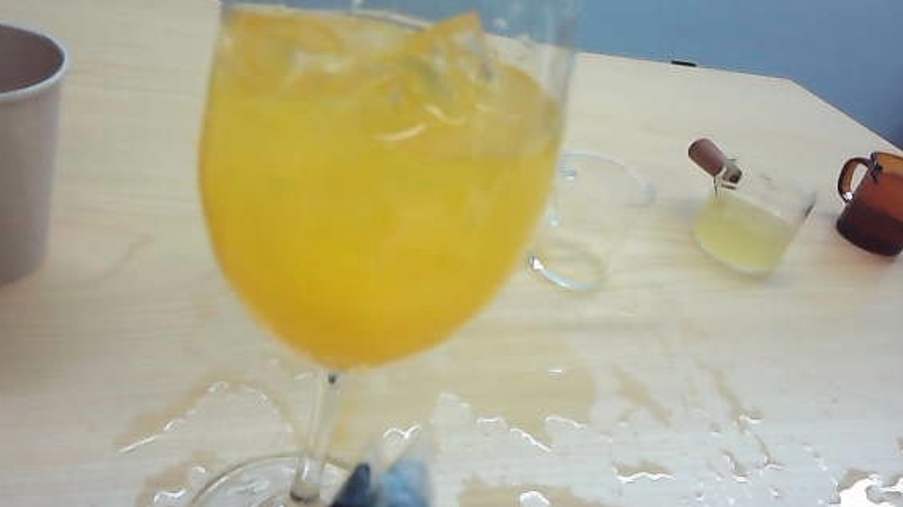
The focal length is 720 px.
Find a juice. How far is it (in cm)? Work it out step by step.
Position in the image: (746, 236)
Endpoints: (726, 263), (756, 203)
Size in pixels = √((756 − 726)² + (263 − 203)²) = 67 px
Physical size ≈ 4.5 cm
Distance = focal length × physical size ÷ size in pixels = 720 × 4.5 ÷ 67 = 48.4 cm
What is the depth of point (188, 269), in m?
0.345
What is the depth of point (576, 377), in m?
0.346
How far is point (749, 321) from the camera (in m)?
0.424
